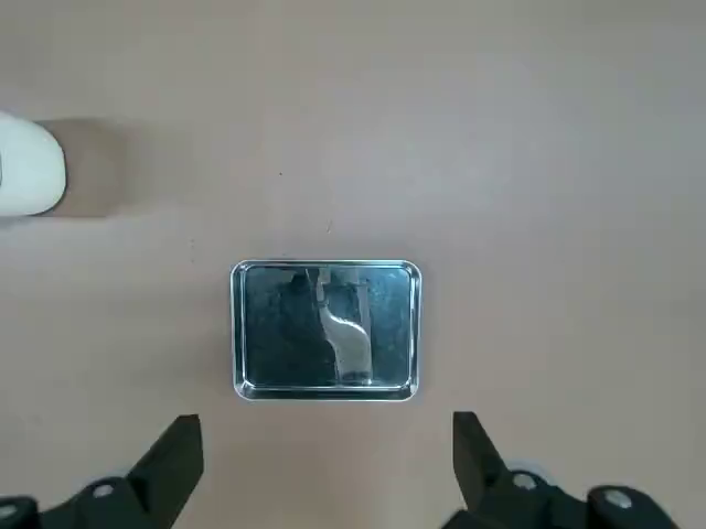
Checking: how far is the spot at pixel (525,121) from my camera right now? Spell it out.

five hundred eighty-nine millimetres

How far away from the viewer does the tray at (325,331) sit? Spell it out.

six hundred sixteen millimetres

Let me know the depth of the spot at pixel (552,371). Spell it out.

six hundred twenty-eight millimetres

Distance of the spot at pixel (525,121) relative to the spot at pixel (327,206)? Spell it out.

three hundred millimetres

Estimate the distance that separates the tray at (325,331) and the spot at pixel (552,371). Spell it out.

three hundred thirty-nine millimetres

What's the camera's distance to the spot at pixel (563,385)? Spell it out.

six hundred thirty millimetres

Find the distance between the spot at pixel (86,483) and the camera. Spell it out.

six hundred forty-two millimetres

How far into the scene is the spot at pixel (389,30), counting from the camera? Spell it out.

five hundred seventy-six millimetres

